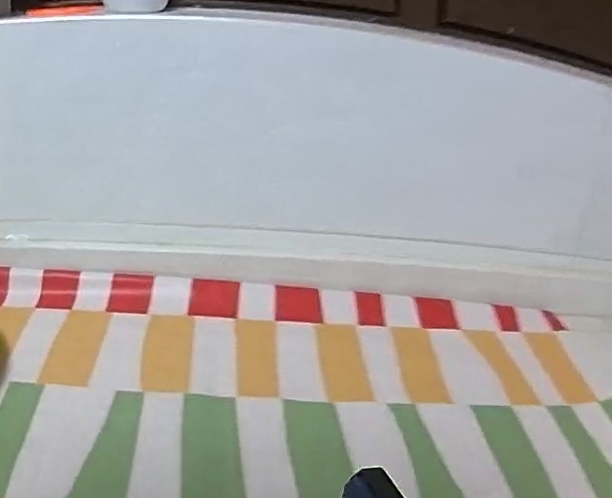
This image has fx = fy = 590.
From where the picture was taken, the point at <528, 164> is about 55 centimeters away.
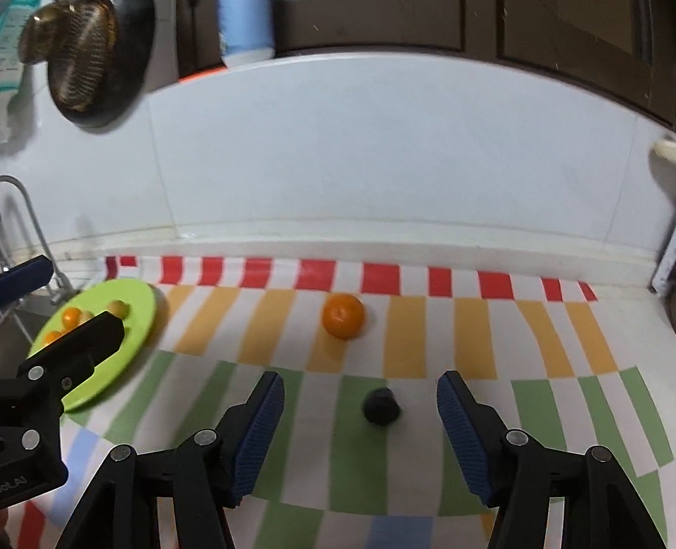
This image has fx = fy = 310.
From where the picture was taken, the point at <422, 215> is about 33 centimeters away.
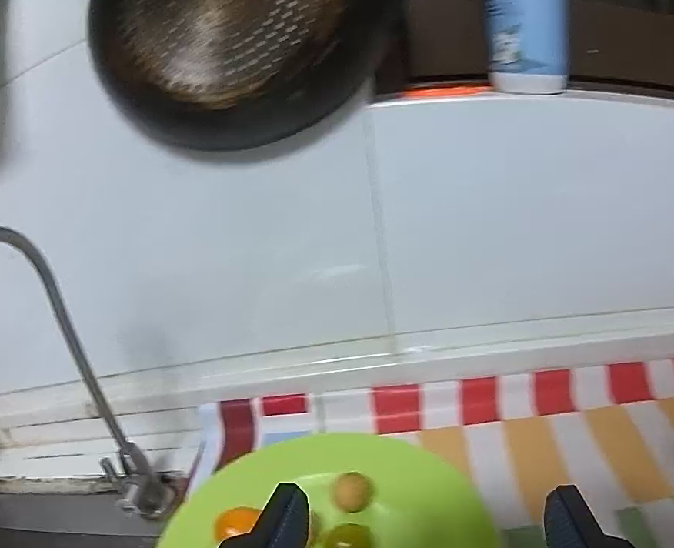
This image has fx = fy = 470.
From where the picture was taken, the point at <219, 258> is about 37 centimeters away.
